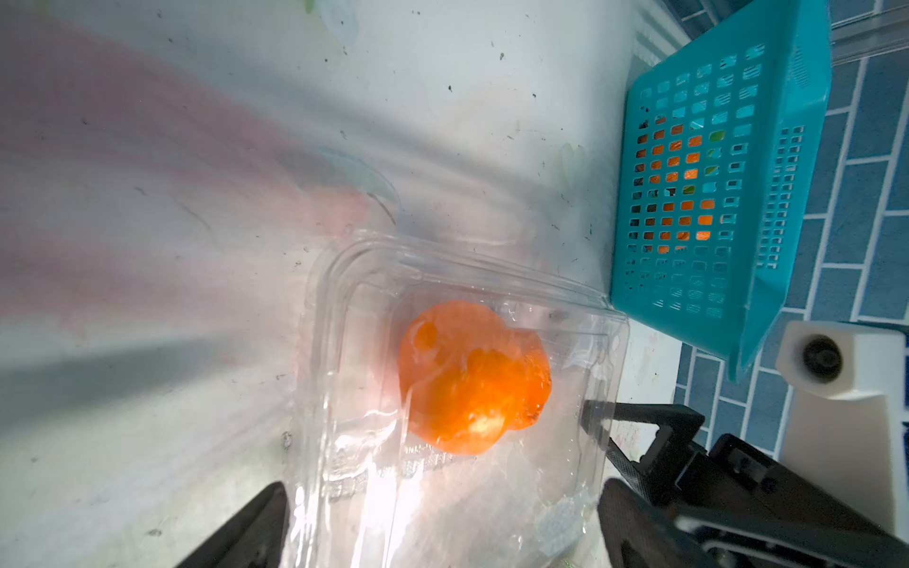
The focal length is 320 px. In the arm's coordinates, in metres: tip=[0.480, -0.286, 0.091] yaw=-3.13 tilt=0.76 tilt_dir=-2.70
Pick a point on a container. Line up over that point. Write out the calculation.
Container: at (465, 501)
Going straight down, the gripper lands at: (344, 398)
Offset right in the picture ≈ 0.080 m
Offset up in the picture ≈ -0.095 m
Picture right, in the arm's axes = (cos(yaw), sin(yaw)) = (cos(-3.13), sin(-3.13)) = (-1.000, -0.012)
Picture up, in the arm's axes = (-sin(yaw), cos(yaw)) = (0.012, -1.000)
Move = offset right · picture right + offset up · picture up = 0.080 · (-1.000, -0.012) + (-0.095) · (0.012, -1.000) = (-0.081, 0.094) m
Goal = tip + move = (0.480, -0.286) + (-0.081, 0.094) = (0.399, -0.192) m
Distance to move = √((-0.081)² + 0.094²) = 0.124 m
Lined up to begin with (within 0.02 m)? 0.124 ≥ 0.02, so no
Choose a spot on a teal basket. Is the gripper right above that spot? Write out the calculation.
Teal basket: at (724, 113)
Going straight down, the gripper lands at: (344, 398)
Offset right in the picture ≈ 0.253 m
Offset up in the picture ≈ 0.150 m
Picture right, in the arm's axes = (cos(yaw), sin(yaw)) = (cos(-3.13), sin(-3.13)) = (-1.000, -0.012)
Picture up, in the arm's axes = (-sin(yaw), cos(yaw)) = (0.012, -1.000)
Move = offset right · picture right + offset up · picture up = 0.253 · (-1.000, -0.012) + 0.150 · (0.012, -1.000) = (-0.251, -0.153) m
Goal = tip + move = (0.480, -0.286) + (-0.251, -0.153) = (0.229, -0.439) m
Distance to move = √((-0.251)² + (-0.153)²) = 0.294 m
Lined up (within 0.02 m)? 0.294 ≥ 0.02, so no
